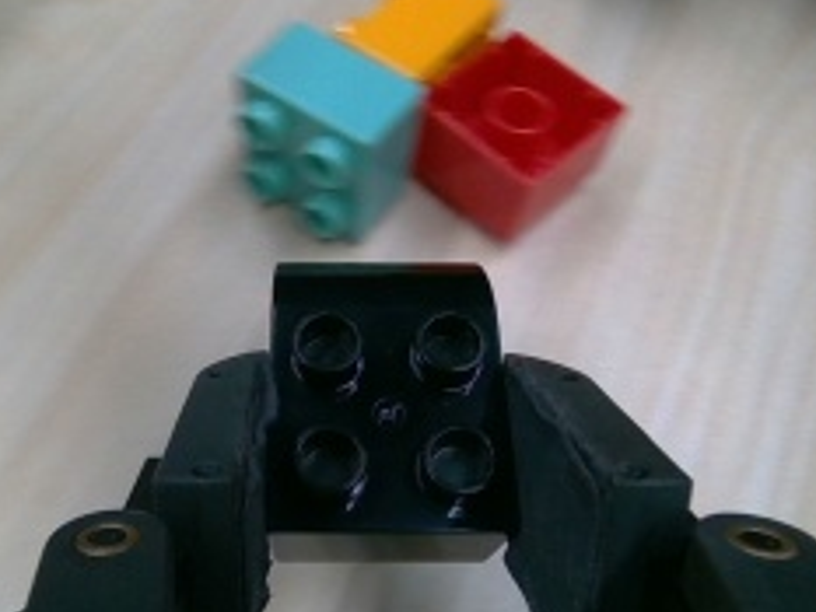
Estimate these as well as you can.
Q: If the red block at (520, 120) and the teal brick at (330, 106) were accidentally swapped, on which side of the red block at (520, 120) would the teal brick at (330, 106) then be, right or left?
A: Right
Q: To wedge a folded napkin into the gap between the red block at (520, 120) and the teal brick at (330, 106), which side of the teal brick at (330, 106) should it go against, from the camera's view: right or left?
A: Right
